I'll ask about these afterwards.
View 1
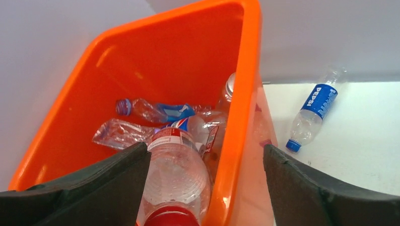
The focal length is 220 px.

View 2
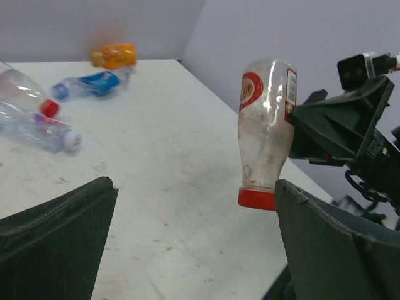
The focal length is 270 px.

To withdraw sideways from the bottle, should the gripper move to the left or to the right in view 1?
left
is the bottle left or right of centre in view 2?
right
